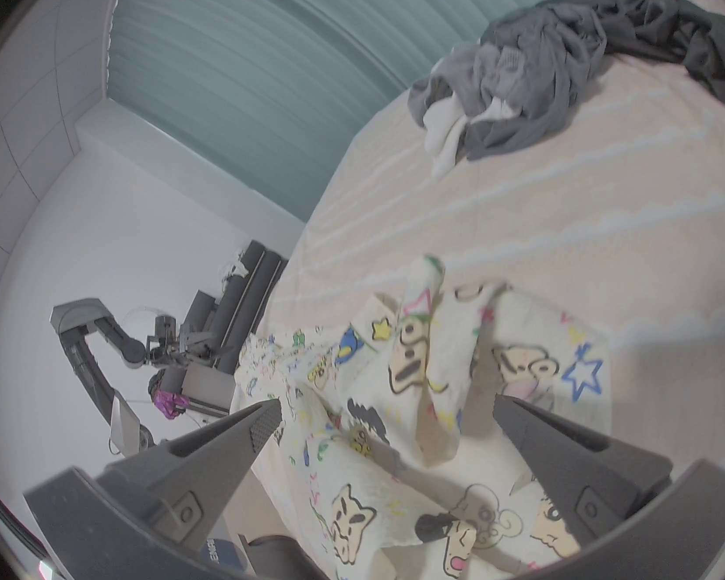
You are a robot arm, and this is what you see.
How far is pixel (446, 85) from where the picture was taken? Reply in plain English.
Answer:
Looks like 22.9 centimetres.
Which sits closer to the camera, pixel (275, 317) or pixel (413, 475), in this frame? Reply in plain English.
Answer:
Pixel (413, 475) is closer to the camera.
Check which of pixel (308, 429) and pixel (298, 316) is farther from the camera. Reply in plain English.
Answer:
Pixel (298, 316) is further.
Work out which of pixel (269, 142) and pixel (279, 101) is closer to the camera. Reply in plain English.
Answer:
Looks like pixel (279, 101).
Estimate the real-world distance between pixel (308, 429) and pixel (298, 316). Reply in plain English.
Answer:
They're about 28.5 centimetres apart.
Q: distance between pixel (269, 142) and pixel (446, 85)? Reply in plain English.
Answer:
Around 184.4 centimetres.
